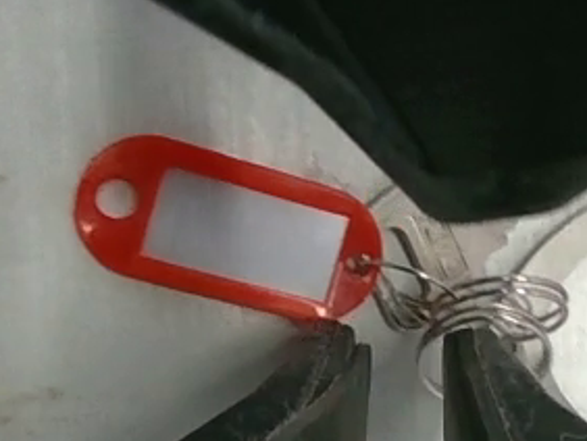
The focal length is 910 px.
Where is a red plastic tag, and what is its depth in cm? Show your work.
Position in the image: (202, 223)
Edges: (78, 187), (376, 272)
Size in pixels = √((376 - 78)² + (272 - 187)²) = 310 px
Actual size ≈ 4.9 cm
Distance from the camera = focal length · actual size / size in pixels = 910 · 4.9 / 310 = 14.4 cm
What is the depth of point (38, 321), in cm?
13.4
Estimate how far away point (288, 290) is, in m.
0.148
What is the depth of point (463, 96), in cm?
6.2
